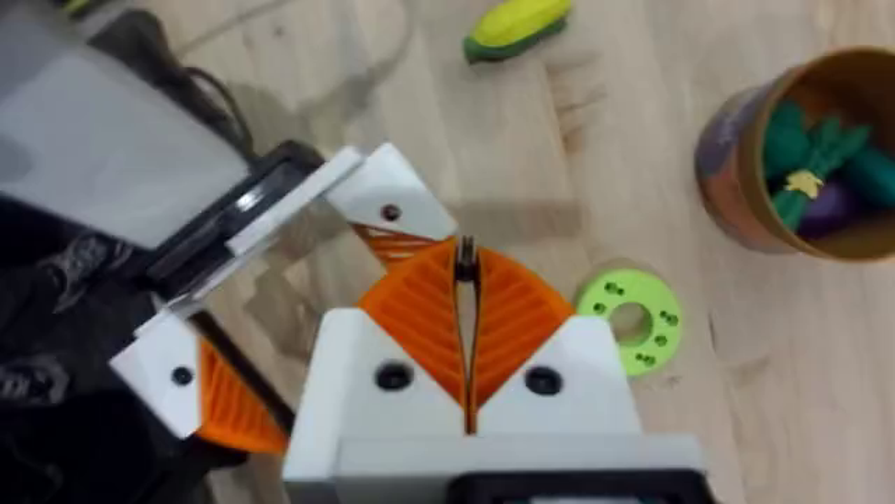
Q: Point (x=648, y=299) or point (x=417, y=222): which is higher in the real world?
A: It's point (x=417, y=222).
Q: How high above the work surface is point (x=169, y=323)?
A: Its height is 18.5 centimetres.
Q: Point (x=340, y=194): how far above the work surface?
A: Its height is 18.1 centimetres.
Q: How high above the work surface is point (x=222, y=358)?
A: Its height is 16.9 centimetres.
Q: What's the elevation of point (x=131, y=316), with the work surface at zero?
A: Its height is 18.7 centimetres.
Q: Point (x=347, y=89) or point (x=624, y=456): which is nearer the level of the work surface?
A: Point (x=347, y=89) is lower.
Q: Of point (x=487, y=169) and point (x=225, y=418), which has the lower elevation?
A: It's point (x=487, y=169).
